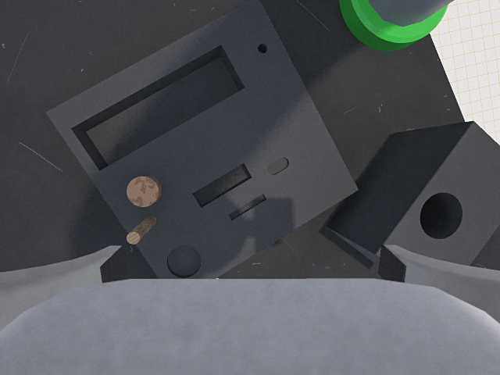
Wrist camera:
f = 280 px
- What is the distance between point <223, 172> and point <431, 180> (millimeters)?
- 138 mm
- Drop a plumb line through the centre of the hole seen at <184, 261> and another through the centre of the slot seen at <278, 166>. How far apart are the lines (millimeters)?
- 100 mm
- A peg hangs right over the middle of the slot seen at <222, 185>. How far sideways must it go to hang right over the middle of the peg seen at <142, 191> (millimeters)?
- 54 mm
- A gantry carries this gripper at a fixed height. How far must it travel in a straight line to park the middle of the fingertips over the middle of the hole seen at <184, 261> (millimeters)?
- 53 mm
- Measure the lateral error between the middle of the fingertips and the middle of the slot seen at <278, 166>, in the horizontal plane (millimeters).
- 47 mm
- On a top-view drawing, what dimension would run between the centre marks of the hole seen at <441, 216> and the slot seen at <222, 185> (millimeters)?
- 140 mm
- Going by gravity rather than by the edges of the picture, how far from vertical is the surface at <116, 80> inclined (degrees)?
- 90°
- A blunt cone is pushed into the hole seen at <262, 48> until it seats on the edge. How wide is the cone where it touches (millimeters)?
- 7 mm
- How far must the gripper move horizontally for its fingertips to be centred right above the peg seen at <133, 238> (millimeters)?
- 58 mm
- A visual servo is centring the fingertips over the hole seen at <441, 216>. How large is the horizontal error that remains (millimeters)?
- 132 mm
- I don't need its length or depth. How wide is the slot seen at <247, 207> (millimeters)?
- 5 mm
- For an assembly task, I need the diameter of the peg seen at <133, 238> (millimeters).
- 7 mm
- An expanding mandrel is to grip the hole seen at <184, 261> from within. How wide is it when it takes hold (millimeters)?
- 25 mm
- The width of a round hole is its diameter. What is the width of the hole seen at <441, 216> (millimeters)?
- 31 mm
